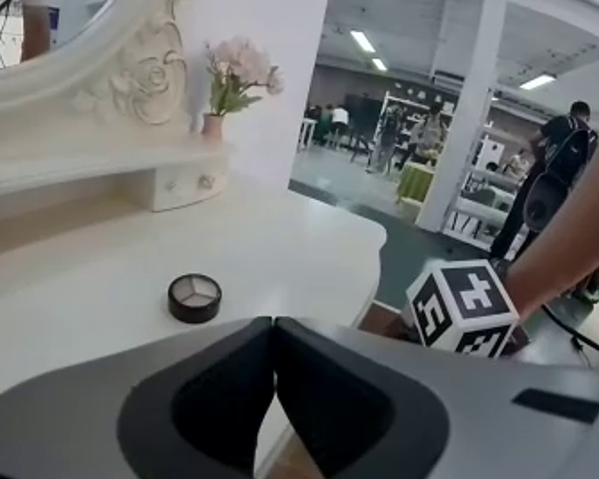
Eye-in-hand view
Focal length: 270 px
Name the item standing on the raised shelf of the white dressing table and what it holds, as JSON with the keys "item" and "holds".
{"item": "vase", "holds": "pale pink flowers"}
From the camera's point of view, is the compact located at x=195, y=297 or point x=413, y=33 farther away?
Point x=413, y=33
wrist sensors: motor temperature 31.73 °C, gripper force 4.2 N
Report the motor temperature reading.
31.73 °C
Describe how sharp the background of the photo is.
Slightly soft and blurry
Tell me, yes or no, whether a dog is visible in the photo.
No
